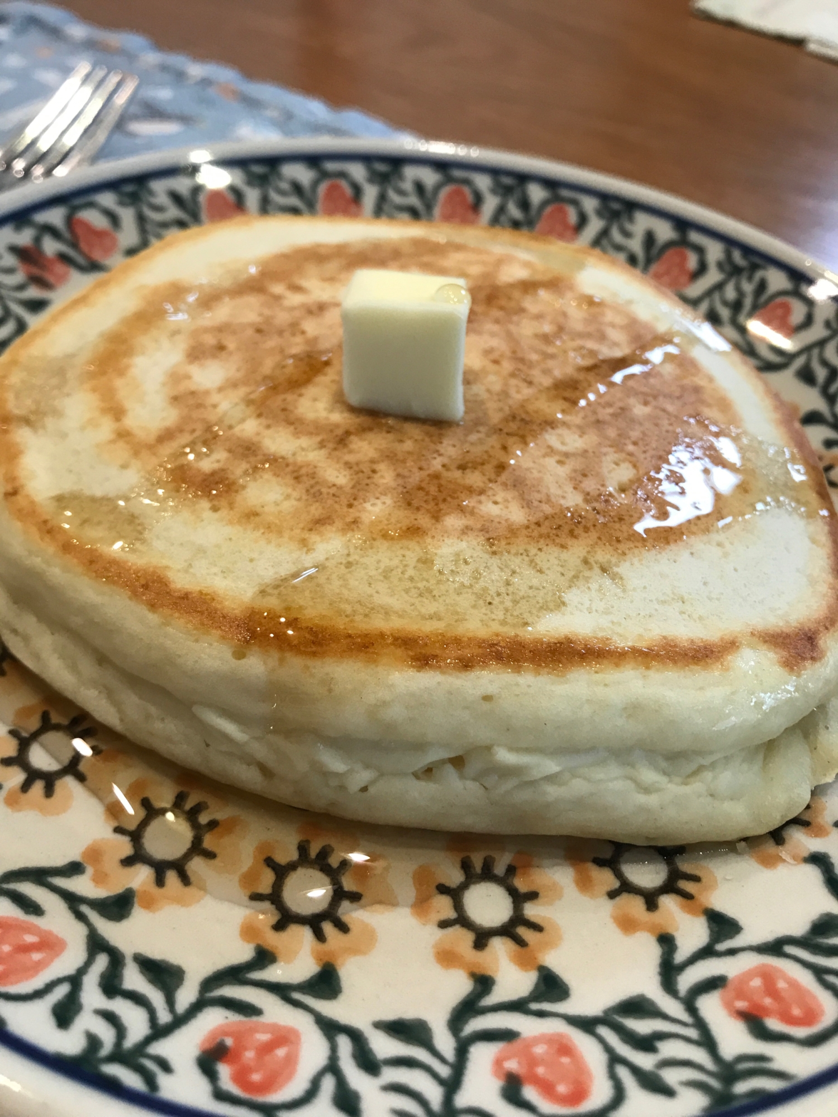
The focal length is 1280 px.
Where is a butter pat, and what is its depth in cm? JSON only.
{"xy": [404, 343], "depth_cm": 19.8}
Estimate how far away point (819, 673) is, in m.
0.19
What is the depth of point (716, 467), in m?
0.21
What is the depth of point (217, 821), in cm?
19.1
